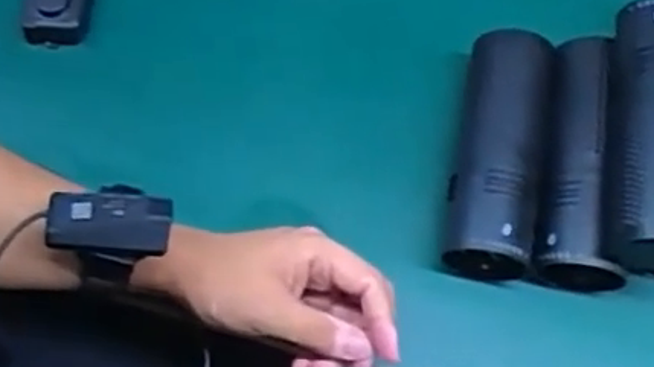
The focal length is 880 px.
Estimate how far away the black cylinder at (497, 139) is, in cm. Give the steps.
Opposite edges: (513, 29), (483, 281)
Real span ≈ 16.9 cm
Span in pixels = √((513 - 483)² + (281 - 29)²) = 254 px
Distance from the camera = focal length × real span / span in pixels = 880 × 16.9 / 254 = 58.6 cm
